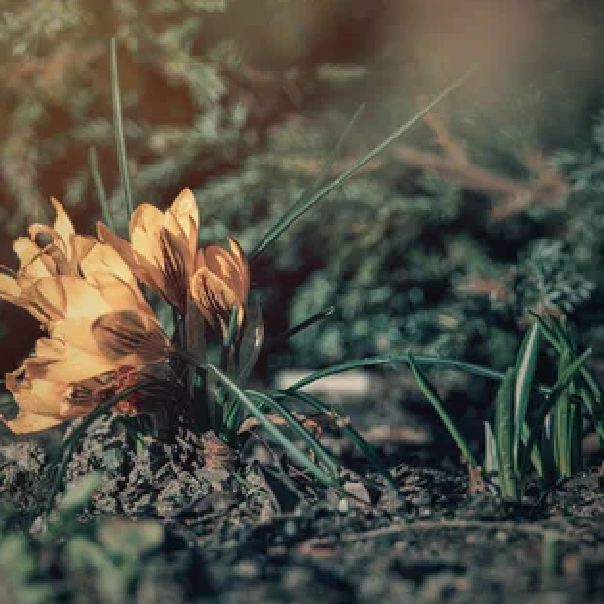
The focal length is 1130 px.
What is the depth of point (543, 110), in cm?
46.3
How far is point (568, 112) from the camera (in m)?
0.460
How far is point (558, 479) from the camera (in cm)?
36.1
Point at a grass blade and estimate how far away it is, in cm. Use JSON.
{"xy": [352, 170], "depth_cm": 34.6}
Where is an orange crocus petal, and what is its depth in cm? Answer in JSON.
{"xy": [129, 337], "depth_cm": 32.3}
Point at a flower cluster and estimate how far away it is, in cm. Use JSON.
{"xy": [110, 304], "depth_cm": 31.9}
